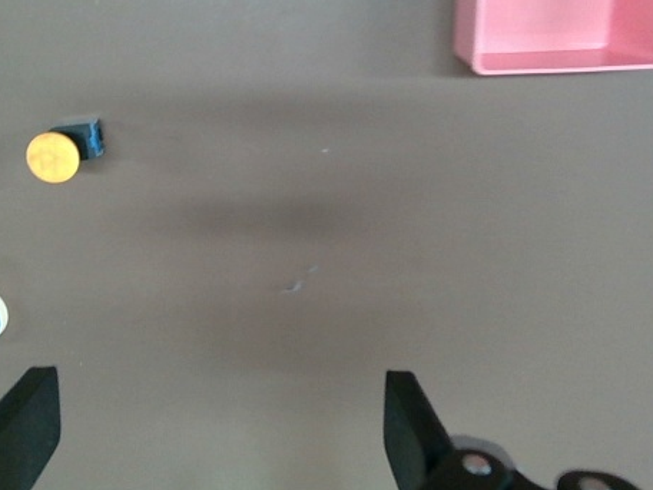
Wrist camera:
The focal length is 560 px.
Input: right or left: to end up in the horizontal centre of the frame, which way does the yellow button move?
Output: Right.
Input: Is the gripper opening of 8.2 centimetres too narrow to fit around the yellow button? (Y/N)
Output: N.
